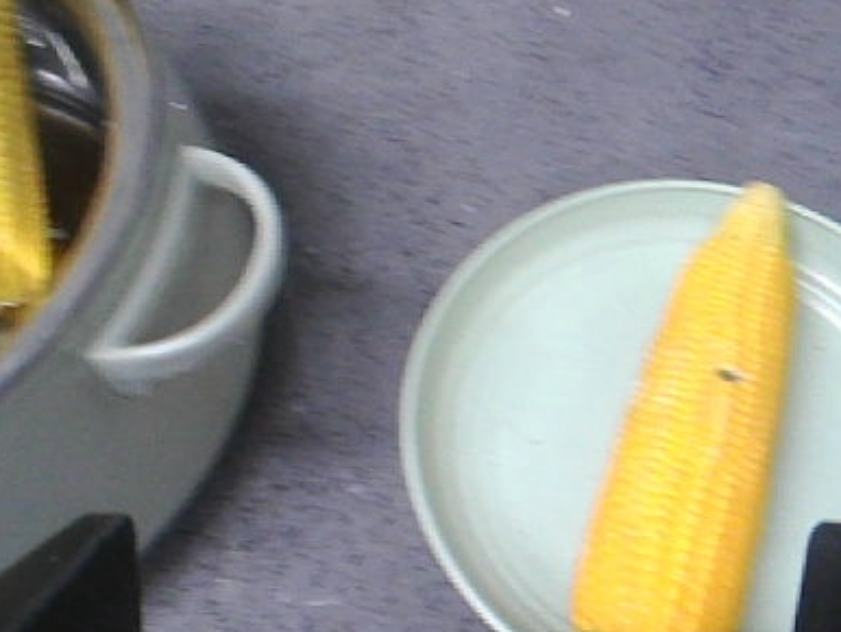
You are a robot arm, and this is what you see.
<question>Which way should the camera turn, right or left, for the corn at (663, 578) to leave the frame before whatever is at the centre of the current view does?</question>
<answer>left</answer>
<question>Which side of the image is free of the corn at (663, 578), right or left?</question>
<answer>left</answer>
